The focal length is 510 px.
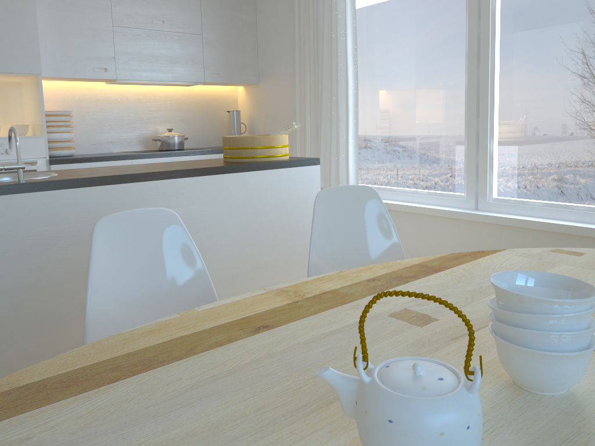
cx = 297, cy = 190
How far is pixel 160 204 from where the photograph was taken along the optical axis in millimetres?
2317

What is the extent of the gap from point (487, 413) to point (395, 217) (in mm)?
3174

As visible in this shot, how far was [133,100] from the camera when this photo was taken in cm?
463

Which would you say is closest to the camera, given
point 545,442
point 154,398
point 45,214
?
point 545,442

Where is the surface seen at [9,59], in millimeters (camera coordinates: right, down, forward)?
(-1944, -883, 3465)

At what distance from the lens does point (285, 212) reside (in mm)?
2780

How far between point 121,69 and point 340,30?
5.86ft

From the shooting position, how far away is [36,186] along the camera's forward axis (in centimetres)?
198

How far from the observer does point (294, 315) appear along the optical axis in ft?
3.64

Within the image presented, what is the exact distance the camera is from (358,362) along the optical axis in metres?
0.61

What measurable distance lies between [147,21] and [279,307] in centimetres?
372

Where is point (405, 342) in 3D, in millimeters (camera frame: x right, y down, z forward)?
(201, 283, 955)

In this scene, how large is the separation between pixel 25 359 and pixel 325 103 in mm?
2861

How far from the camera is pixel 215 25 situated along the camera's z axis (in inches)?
184

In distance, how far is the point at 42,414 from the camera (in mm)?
750

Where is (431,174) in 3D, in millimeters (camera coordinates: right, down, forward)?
(959, -115, 3682)

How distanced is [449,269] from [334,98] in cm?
284

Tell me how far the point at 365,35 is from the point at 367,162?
100 cm

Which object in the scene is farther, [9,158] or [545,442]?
[9,158]

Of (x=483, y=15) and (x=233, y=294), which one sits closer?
(x=233, y=294)

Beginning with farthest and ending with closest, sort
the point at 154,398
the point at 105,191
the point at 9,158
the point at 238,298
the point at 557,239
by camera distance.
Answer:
the point at 9,158, the point at 557,239, the point at 105,191, the point at 238,298, the point at 154,398

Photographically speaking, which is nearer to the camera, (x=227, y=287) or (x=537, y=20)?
(x=227, y=287)

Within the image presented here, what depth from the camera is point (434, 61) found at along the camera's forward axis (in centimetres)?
357
